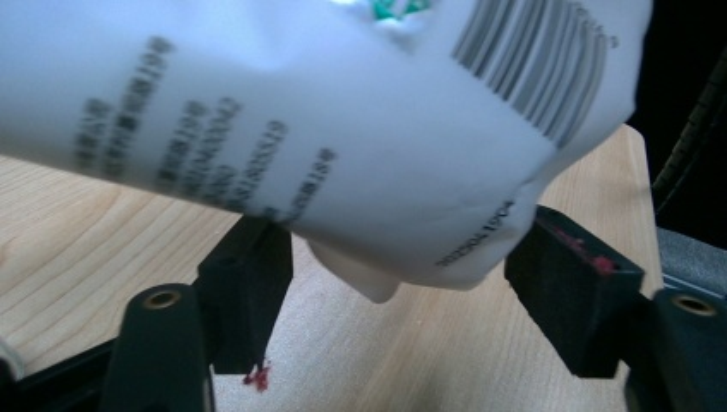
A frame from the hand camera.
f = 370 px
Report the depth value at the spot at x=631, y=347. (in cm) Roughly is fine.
It's 7 cm away.

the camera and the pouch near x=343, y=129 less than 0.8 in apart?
no

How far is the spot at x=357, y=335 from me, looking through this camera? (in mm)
That's 143 mm.

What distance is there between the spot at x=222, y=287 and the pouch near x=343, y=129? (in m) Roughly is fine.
roughly 0.04 m

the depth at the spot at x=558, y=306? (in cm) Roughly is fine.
The camera is 8 cm from the spot at x=558, y=306.

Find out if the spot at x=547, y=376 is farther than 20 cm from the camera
no

